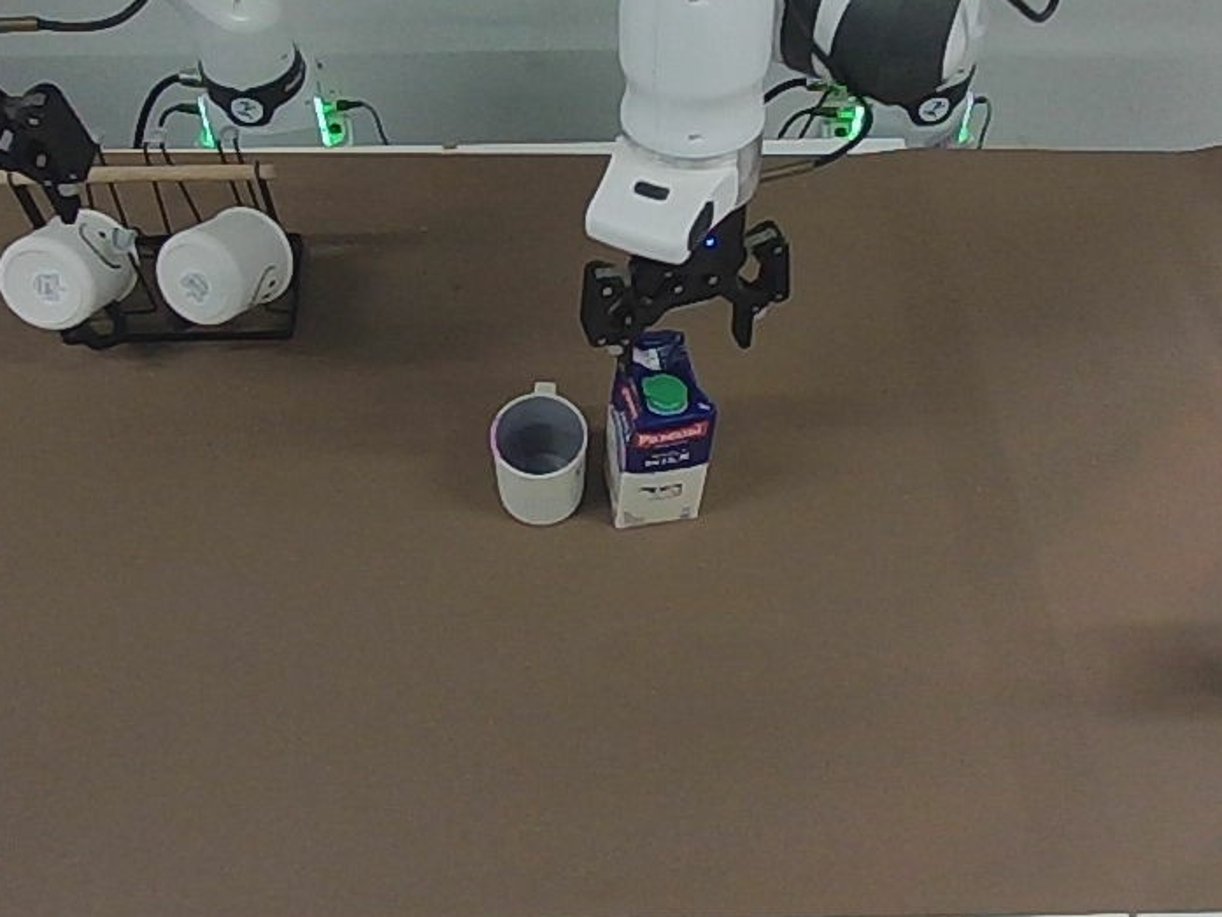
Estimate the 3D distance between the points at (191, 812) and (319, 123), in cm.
83.5
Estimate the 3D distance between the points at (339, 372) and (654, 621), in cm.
39.7
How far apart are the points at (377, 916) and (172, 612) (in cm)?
30.4
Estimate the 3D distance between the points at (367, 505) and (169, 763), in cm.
26.1
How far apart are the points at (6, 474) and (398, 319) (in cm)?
38.8
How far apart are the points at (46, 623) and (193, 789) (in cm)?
20.2
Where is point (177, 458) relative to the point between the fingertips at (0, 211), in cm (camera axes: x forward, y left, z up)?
28.7, -0.6, -19.0
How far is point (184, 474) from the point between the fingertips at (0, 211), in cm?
34.6
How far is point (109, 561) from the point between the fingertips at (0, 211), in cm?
35.8
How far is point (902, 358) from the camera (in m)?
1.087
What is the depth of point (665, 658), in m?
0.899
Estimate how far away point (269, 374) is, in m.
1.058
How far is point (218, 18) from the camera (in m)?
1.180
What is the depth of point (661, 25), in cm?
57.1
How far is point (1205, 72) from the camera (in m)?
2.000
